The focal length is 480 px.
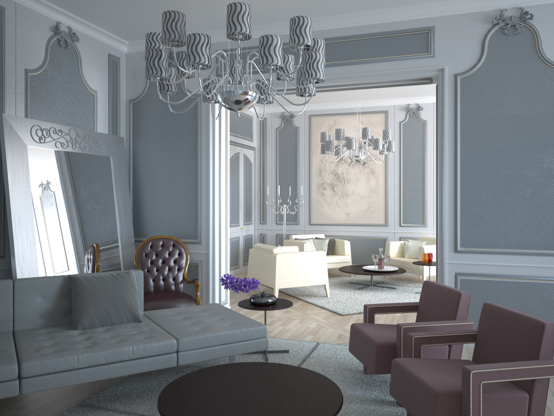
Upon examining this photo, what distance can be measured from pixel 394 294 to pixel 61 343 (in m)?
4.15

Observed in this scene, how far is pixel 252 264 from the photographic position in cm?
600

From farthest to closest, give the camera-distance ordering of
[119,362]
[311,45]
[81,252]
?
[81,252] → [119,362] → [311,45]

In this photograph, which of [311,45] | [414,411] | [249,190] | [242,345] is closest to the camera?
[414,411]

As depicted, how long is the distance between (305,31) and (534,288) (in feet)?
8.98

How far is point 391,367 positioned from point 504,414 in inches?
21.5

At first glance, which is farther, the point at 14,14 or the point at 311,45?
the point at 14,14

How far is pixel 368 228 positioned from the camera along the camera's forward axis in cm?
771

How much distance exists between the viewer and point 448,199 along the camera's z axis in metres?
3.89

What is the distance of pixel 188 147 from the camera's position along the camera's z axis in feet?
15.3

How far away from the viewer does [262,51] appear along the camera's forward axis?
2.22 m

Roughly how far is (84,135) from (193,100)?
1.06 metres

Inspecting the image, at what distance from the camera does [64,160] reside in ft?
13.1

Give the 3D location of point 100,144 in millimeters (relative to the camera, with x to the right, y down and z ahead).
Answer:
(-1630, -509, 4428)

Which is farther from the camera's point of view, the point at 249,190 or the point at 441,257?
the point at 249,190

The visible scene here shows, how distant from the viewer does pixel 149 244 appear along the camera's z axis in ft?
14.6

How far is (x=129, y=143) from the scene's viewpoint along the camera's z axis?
16.0 ft

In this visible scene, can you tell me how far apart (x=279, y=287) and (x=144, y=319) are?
7.89 feet

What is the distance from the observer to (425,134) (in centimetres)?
741

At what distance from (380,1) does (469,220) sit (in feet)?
6.17

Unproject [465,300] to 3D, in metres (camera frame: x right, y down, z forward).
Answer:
(1.10, 0.59, 2.81)

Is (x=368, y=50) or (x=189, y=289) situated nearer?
(x=368, y=50)

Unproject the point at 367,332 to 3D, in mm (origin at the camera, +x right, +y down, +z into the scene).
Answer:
(549, 806, 2907)
